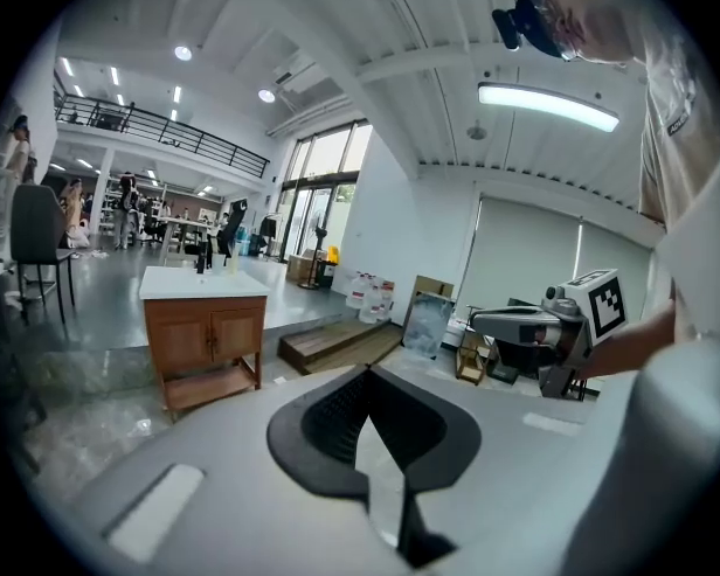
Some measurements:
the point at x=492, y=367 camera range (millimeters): 1823
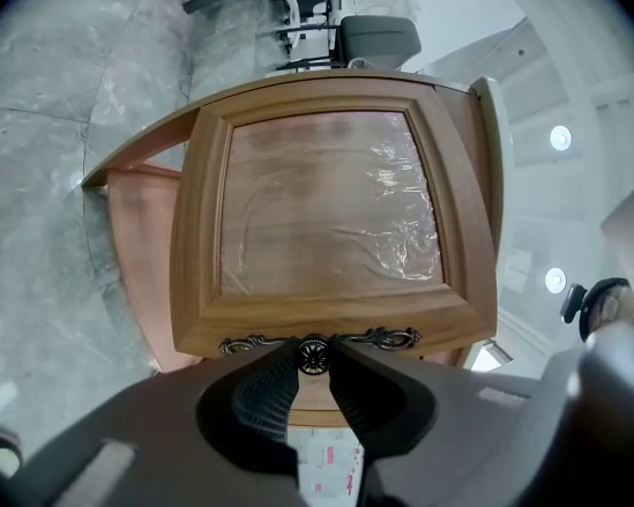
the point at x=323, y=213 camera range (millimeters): 134
